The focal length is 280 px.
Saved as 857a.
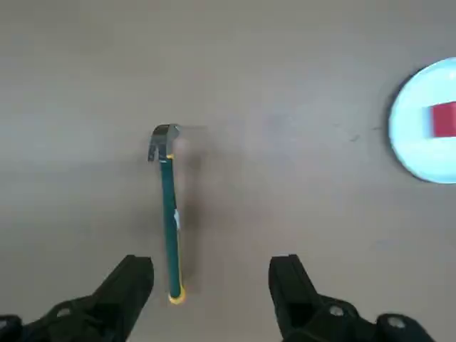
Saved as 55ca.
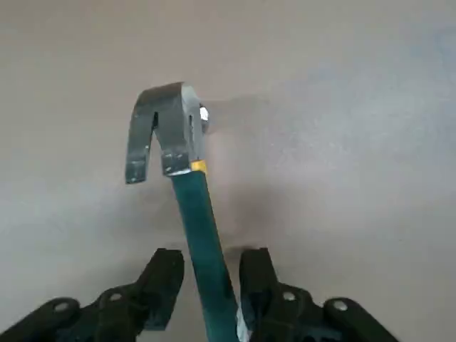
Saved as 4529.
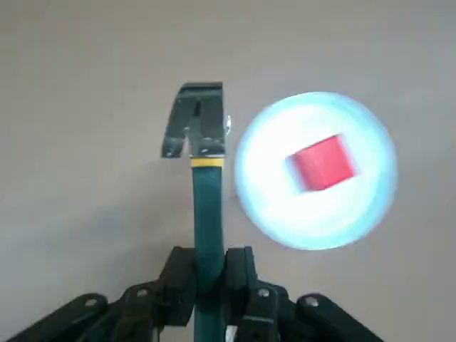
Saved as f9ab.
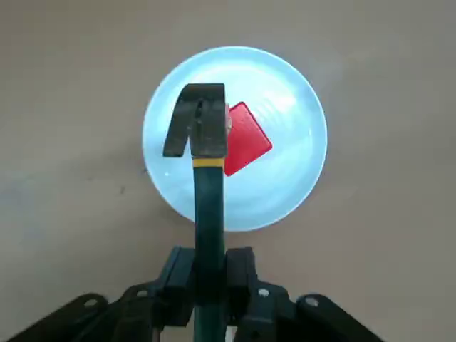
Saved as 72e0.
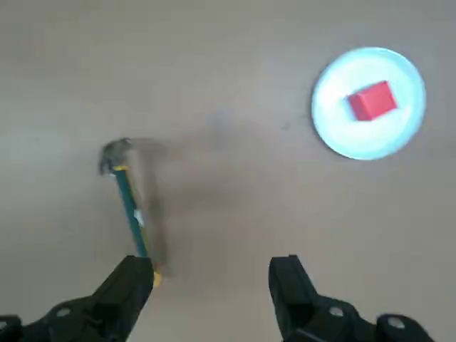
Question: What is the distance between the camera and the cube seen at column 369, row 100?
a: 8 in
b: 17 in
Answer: b: 17 in

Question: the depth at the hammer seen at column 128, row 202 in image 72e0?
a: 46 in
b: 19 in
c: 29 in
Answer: b: 19 in

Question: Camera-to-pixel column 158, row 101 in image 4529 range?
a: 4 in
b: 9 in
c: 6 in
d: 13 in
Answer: d: 13 in

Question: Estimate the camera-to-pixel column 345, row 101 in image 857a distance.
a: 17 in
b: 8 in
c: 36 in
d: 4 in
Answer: a: 17 in

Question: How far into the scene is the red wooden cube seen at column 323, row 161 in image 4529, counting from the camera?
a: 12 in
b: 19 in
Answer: a: 12 in

